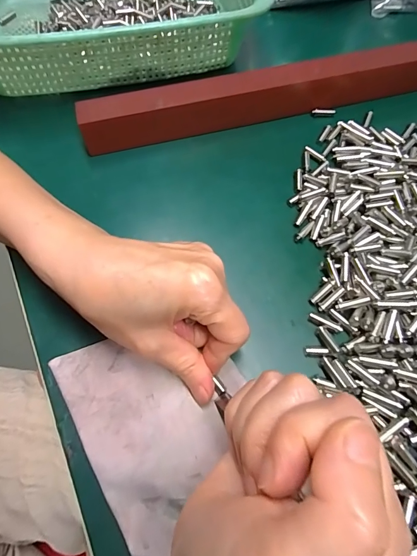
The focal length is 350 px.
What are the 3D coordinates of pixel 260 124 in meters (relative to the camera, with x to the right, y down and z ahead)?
(0.048, -0.144, 0.309)

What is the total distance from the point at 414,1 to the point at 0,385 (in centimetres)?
61.8

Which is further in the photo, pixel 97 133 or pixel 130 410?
pixel 97 133

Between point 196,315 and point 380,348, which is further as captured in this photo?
point 380,348

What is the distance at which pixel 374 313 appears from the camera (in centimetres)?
23.2

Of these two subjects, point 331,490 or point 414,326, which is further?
point 414,326

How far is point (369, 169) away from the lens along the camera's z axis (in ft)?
0.91

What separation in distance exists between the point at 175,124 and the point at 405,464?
27.0 cm

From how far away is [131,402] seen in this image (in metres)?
0.22

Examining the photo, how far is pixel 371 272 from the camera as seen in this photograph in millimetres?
239

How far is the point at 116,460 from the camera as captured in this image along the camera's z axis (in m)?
0.20

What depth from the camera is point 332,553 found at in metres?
0.10

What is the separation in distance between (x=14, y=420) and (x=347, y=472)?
33.5cm

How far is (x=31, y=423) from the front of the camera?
351mm

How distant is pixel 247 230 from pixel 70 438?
0.565 ft

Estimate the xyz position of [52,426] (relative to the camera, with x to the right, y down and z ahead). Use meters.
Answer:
(-0.143, 0.129, 0.349)

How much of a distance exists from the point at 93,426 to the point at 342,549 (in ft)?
0.49

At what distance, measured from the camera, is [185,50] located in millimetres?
292

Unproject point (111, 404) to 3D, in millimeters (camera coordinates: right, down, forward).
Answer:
(-56, 68, 217)

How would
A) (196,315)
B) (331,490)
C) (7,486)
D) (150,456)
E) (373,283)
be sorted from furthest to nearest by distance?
1. (7,486)
2. (373,283)
3. (150,456)
4. (196,315)
5. (331,490)

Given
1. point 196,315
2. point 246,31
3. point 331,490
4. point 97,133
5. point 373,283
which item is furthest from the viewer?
point 246,31

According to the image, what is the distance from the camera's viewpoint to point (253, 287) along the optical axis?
0.25 meters

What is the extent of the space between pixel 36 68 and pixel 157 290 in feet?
0.78
